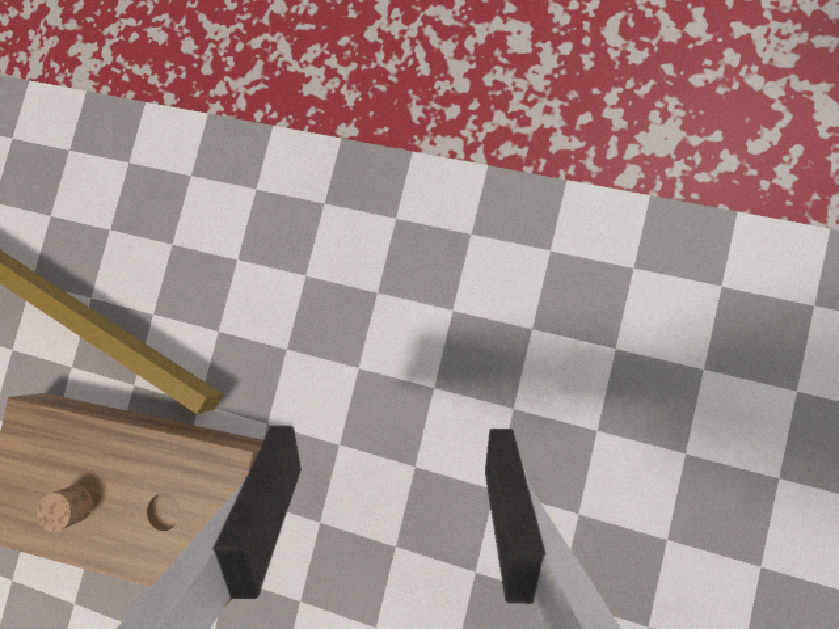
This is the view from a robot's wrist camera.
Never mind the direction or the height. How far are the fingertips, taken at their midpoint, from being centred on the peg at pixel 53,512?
156 mm
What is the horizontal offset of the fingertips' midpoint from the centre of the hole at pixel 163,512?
115 mm
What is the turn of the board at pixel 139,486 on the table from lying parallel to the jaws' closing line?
9°
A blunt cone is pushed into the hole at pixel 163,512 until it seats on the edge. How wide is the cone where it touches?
16 mm
